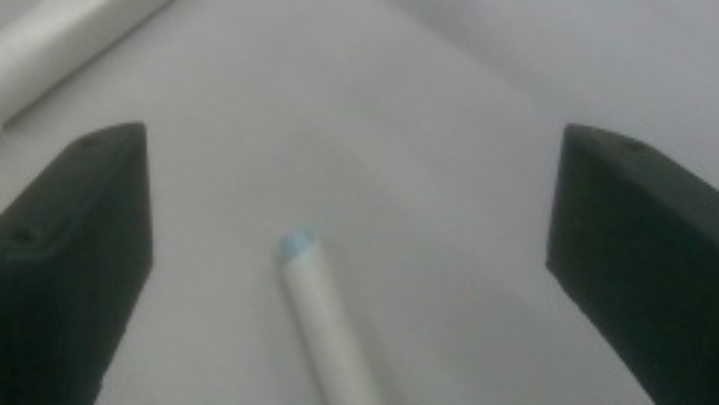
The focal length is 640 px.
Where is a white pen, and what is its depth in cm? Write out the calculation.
Pixel: (338, 353)
Edges: (309, 369), (361, 348)
Size in pixels = √((361 - 309)² + (369 - 348)²) = 56 px
Physical size ≈ 1.5 cm
Distance from the camera = focal length · physical size / size in pixels = 640 · 1.5 / 56 = 17.1 cm
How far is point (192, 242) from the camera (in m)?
0.19
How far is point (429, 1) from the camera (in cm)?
23.0
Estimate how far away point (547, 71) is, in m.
0.21
